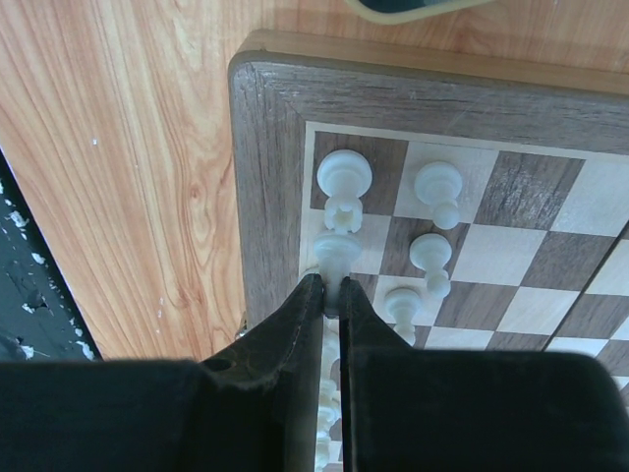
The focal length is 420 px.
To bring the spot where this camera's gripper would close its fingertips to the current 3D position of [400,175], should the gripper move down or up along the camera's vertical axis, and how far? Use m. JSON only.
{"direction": "up", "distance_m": 0.038}

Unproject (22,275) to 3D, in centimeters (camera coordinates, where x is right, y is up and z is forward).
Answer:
(-14.7, -2.0, 22.4)

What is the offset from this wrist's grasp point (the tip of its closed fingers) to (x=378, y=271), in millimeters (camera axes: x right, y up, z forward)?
(20, 2, 22)

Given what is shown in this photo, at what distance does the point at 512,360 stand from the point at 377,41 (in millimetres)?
128

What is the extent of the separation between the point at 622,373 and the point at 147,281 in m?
0.251

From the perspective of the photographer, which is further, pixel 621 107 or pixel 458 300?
pixel 458 300

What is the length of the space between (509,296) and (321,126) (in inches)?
4.35

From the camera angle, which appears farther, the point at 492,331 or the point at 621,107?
the point at 492,331

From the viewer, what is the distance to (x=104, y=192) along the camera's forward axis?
0.610ft

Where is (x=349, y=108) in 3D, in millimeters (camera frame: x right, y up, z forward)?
(11, 39, 128)

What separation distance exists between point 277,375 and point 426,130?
0.310ft

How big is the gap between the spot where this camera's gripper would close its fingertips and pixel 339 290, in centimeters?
1.9

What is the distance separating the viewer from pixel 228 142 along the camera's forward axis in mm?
166

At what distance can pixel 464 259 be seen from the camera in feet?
0.536

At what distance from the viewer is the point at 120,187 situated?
7.24 inches

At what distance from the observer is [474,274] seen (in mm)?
169

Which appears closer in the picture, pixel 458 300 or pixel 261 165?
pixel 261 165

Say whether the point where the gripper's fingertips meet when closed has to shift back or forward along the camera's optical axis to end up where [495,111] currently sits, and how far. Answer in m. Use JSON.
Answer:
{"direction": "back", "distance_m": 0.025}

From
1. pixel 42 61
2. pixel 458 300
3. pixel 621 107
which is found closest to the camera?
pixel 621 107

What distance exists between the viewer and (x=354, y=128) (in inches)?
5.18

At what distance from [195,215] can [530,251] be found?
141 millimetres

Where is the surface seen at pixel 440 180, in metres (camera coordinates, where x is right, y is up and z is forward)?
(0.041, 0.018, 0.135)

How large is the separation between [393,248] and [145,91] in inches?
4.23

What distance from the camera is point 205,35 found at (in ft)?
0.463

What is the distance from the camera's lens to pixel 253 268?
0.576ft

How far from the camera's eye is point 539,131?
0.127 m

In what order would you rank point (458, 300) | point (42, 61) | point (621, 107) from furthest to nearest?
point (458, 300) → point (42, 61) → point (621, 107)
